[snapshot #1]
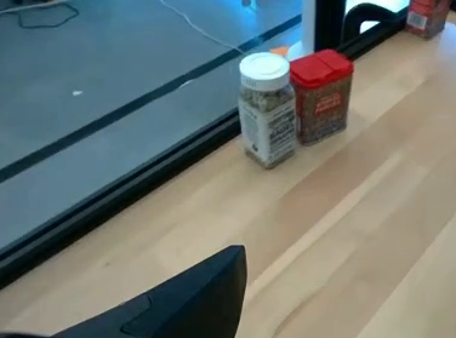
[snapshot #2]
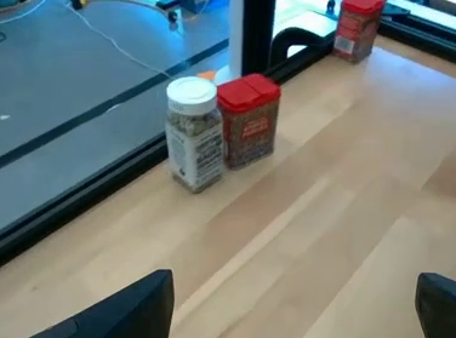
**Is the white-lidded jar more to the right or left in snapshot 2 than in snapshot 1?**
Left.

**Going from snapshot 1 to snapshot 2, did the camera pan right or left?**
Right.

